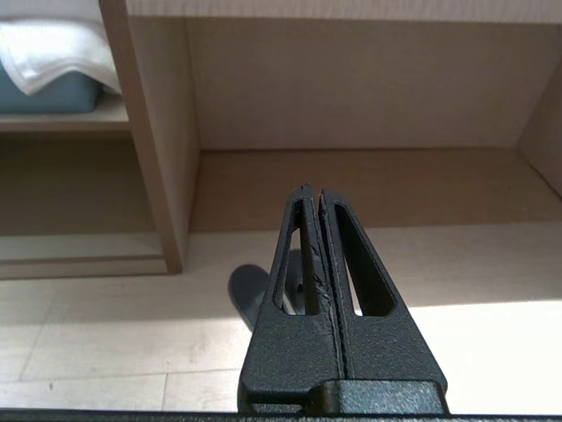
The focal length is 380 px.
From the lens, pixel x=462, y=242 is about 1029 millimeters away.
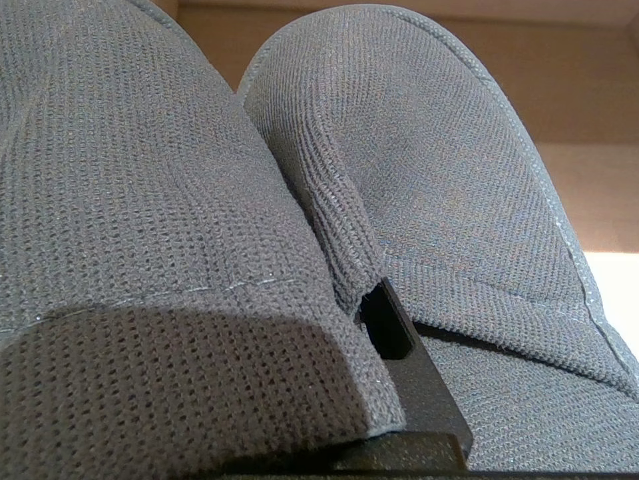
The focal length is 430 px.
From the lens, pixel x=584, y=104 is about 999 millimeters away.
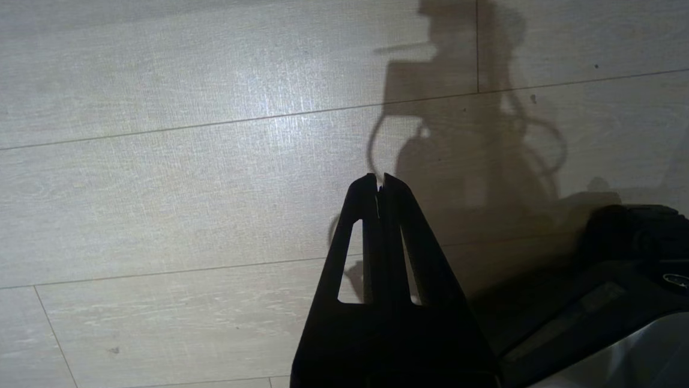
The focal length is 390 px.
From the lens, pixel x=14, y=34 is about 448 millimeters away.
